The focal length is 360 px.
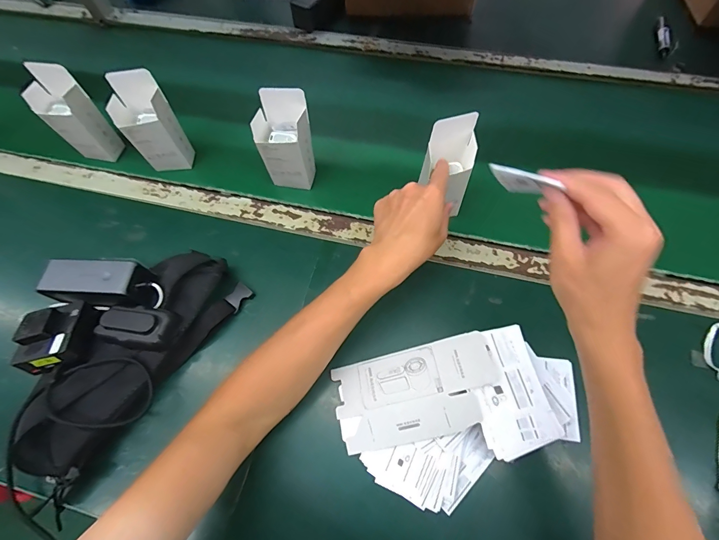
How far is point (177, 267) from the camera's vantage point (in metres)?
0.509

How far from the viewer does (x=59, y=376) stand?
0.423 metres

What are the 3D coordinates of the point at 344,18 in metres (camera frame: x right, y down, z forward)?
(-0.033, -0.537, 0.757)

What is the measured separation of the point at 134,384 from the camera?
419 millimetres

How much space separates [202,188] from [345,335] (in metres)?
0.371

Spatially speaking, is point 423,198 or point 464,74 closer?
point 423,198

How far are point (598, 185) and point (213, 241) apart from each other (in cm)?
48.2

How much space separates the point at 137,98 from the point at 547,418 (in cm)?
67.9

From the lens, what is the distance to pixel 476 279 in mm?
498

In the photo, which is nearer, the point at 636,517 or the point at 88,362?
the point at 636,517

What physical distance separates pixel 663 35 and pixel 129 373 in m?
1.047

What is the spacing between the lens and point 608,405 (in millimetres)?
283

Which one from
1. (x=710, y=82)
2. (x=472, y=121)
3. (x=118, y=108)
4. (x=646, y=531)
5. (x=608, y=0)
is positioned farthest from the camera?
(x=608, y=0)

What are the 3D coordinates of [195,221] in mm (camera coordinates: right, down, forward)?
(-253, -76, 550)

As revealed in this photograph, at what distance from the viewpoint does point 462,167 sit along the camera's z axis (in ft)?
1.534

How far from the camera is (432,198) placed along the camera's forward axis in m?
0.397

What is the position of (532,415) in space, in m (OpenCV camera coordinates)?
(0.185, 0.157, 0.381)

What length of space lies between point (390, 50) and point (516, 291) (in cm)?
54.6

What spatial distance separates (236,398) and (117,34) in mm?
913

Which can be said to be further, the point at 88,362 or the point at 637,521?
the point at 88,362

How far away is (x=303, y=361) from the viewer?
38.4 centimetres

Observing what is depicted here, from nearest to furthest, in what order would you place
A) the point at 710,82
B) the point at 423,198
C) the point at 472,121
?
1. the point at 423,198
2. the point at 472,121
3. the point at 710,82

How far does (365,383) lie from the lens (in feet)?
1.404
